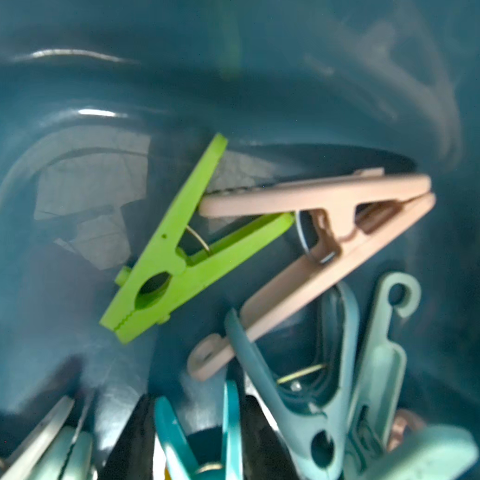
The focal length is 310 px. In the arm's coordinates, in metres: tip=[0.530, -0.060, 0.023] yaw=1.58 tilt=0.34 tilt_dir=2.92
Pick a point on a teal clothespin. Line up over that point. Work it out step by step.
Teal clothespin: at (233, 447)
Going straight down, the gripper lands at: (199, 408)
Offset right in the picture ≈ 0.008 m
Offset up in the picture ≈ -0.002 m
Picture right, in the arm's axes = (cos(yaw), sin(yaw)) = (cos(1.58), sin(1.58)) = (-0.009, 1.000)
Picture up, in the arm's axes = (-sin(yaw), cos(yaw)) = (-1.000, -0.009)
Move = offset right × picture right + offset up × picture up = 0.008 × (-0.009, 1.000) + (-0.002) × (-1.000, -0.009) = (0.002, 0.008) m
New position = tip + move = (0.530, -0.060) + (0.002, 0.008) = (0.532, -0.052) m
Length of the move = √(0.002² + 0.008²) = 0.008 m
Lined up before the move (within 0.02 m)? 0.008 < 0.02, so yes
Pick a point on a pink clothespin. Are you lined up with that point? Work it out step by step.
Pink clothespin: at (330, 233)
Going straight down, the gripper lands at: (199, 408)
Offset right in the picture ≈ 0.031 m
Offset up in the picture ≈ 0.053 m
Picture right, in the arm's axes = (cos(yaw), sin(yaw)) = (cos(1.58), sin(1.58)) = (-0.009, 1.000)
Picture up, in the arm's axes = (-sin(yaw), cos(yaw)) = (-1.000, -0.009)
Move = offset right × picture right + offset up × picture up = 0.031 × (-0.009, 1.000) + 0.053 × (-1.000, -0.009) = (-0.053, 0.031) m
New position = tip + move = (0.530, -0.060) + (-0.053, 0.031) = (0.477, -0.029) m
Length of the move = √((-0.053)² + 0.031²) = 0.061 m
Lined up (within 0.02 m)? 0.061 ≥ 0.02, so no
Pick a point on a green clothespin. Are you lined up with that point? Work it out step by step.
Green clothespin: at (177, 256)
Going straight down, the gripper lands at: (199, 408)
Offset right in the picture ≈ -0.008 m
Offset up in the picture ≈ 0.047 m
Picture right, in the arm's axes = (cos(yaw), sin(yaw)) = (cos(1.58), sin(1.58)) = (-0.009, 1.000)
Picture up, in the arm's axes = (-sin(yaw), cos(yaw)) = (-1.000, -0.009)
Move = offset right × picture right + offset up × picture up = -0.008 × (-0.009, 1.000) + 0.047 × (-1.000, -0.009) = (-0.047, -0.008) m
New position = tip + move = (0.530, -0.060) + (-0.047, -0.008) = (0.483, -0.068) m
Length of the move = √((-0.047)² + (-0.008)²) = 0.048 m
Lined up (within 0.02 m)? 0.048 ≥ 0.02, so no
